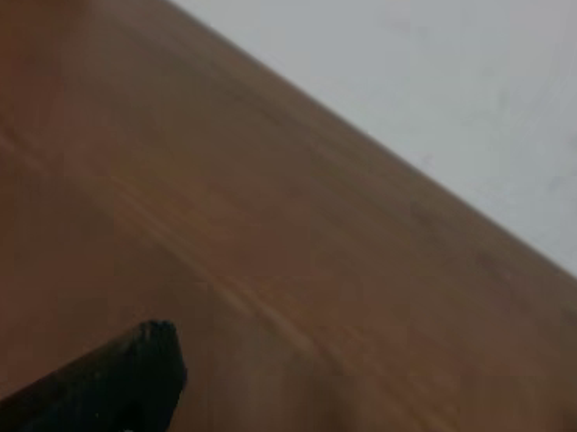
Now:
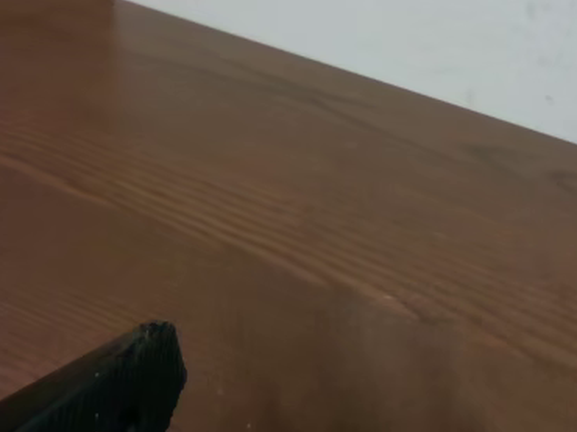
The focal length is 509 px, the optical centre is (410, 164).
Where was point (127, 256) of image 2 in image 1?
[50, 229]
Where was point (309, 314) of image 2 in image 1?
[224, 337]
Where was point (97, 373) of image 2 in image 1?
on the gripper
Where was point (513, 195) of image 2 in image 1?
[445, 268]
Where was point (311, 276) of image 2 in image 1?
[235, 299]
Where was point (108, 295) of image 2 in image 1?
[18, 265]
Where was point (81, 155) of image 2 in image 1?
[29, 108]
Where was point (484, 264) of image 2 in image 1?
[403, 328]
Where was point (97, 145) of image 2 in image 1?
[48, 103]
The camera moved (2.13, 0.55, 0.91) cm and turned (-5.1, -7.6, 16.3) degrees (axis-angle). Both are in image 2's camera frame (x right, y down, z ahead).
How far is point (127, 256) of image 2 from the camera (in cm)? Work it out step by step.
In image 1: (50, 229)
Lens distortion: too large to triangulate
Depth by eye ≈ 31.4 cm
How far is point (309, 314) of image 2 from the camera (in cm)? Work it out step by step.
In image 1: (224, 337)
Lens distortion: small
With the camera's turn undone = (224, 337) rotated by (5.1, 7.6, -16.3) degrees = (346, 317)
Shift in x = 346 − 309 = 37 px
Pixels from centre = 346 − 410 = -64 px
Depth = (focal length × move right − pixels from centre × move ahead) ÷ shift = (509 × 2.13 − (-64) × 0.91) ÷ 37 = (1084.17 − (-58.24)) ÷ 37 = 1142.41 ÷ 37 = 30.9 cm
